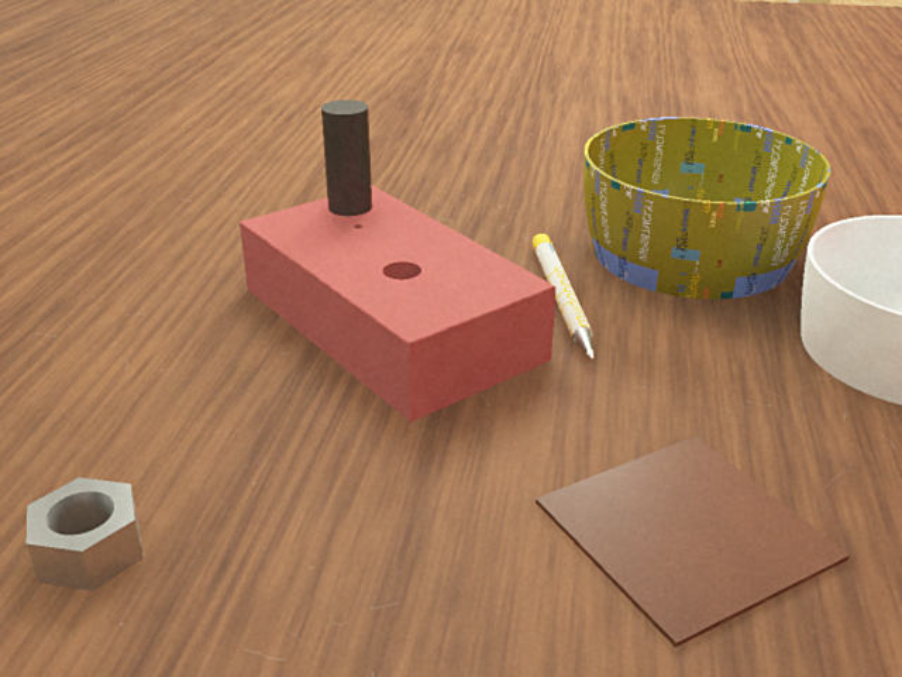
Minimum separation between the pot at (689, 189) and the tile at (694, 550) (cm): 11.1
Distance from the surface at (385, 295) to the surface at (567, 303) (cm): 9.5
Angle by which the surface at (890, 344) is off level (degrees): 85
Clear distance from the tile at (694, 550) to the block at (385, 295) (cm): 6.5
